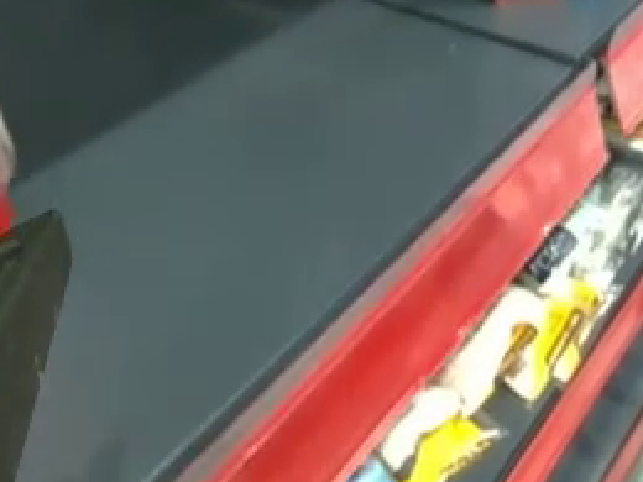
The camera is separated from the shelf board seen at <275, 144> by 0.33 m.
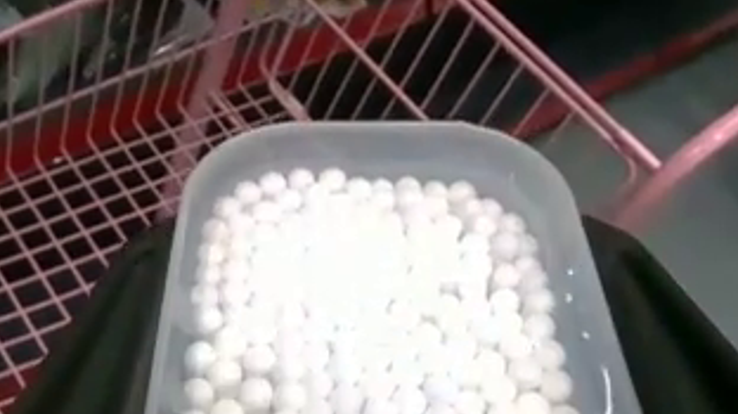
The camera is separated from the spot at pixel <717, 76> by 1.97 m.
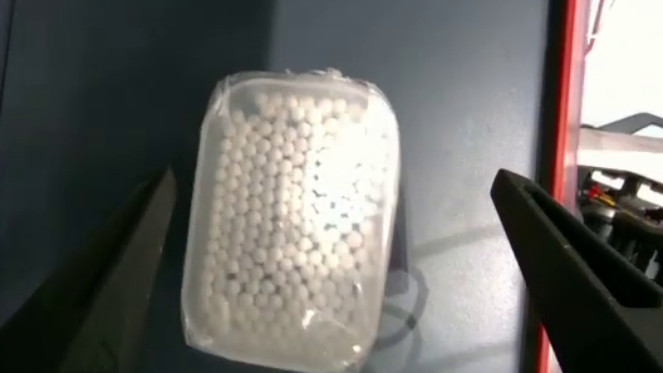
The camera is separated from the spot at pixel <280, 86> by 0.13 m.
